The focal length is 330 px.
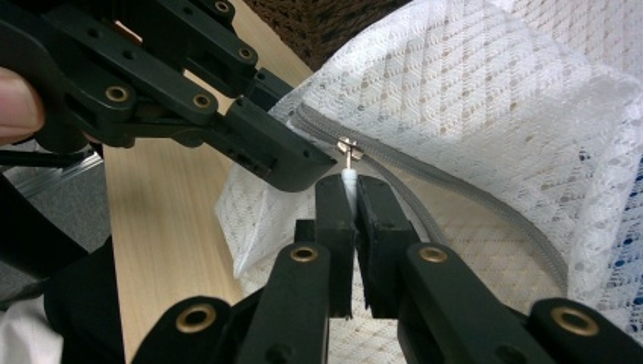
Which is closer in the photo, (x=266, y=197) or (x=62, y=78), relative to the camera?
(x=62, y=78)

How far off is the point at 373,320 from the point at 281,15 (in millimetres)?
200

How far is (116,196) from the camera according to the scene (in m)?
0.204

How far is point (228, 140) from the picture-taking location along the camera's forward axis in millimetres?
107

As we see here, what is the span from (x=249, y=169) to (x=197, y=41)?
4.9 cm

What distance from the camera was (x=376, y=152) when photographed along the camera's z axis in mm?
103

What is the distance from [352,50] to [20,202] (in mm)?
348

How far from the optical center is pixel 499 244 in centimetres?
13.4

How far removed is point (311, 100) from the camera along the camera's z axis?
4.20 inches

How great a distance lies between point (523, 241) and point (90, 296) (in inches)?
11.02

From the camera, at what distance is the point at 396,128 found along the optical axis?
0.111 m

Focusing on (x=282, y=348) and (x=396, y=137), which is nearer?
(x=282, y=348)

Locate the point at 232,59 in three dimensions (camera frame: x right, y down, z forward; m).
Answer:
(-0.031, -0.042, 0.115)

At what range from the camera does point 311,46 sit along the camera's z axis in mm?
201

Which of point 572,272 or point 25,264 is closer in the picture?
point 572,272

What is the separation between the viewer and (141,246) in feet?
0.589

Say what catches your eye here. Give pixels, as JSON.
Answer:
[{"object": "metal slider", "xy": [349, 149]}, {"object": "zipper", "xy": [455, 182]}]

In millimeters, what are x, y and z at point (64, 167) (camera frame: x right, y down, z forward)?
(-1011, -55, 1289)
